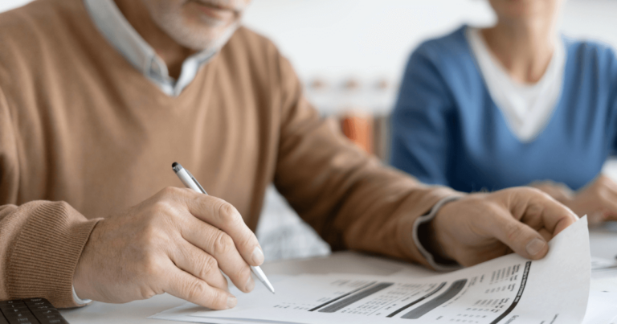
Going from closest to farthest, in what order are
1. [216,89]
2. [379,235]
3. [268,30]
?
[379,235] < [216,89] < [268,30]

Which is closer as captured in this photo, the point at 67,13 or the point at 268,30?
the point at 67,13

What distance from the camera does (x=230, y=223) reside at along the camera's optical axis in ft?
1.55

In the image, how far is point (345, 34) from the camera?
2967 mm

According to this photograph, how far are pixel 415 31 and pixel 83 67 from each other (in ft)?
8.69

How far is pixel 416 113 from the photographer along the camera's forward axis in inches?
50.0

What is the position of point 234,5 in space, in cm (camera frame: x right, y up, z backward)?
(-12, 26, -80)

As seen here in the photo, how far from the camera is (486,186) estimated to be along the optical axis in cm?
126

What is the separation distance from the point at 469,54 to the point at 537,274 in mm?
919

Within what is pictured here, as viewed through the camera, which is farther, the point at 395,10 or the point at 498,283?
the point at 395,10

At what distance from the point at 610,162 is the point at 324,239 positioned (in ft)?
8.41

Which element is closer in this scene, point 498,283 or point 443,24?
point 498,283

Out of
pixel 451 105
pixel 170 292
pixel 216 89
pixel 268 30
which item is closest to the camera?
pixel 170 292

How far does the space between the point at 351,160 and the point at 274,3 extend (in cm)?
210

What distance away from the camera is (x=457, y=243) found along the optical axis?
631 millimetres

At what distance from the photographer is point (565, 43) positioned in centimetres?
134

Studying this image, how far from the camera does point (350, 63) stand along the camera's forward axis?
2.98 meters

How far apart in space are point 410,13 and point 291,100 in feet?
7.62

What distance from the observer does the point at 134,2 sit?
0.85 meters

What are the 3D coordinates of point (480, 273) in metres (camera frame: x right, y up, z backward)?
(0.20, -0.13, -0.56)

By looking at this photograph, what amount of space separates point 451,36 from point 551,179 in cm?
47

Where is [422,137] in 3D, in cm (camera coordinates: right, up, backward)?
(30, 6, -124)

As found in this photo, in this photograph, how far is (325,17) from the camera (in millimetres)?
2906
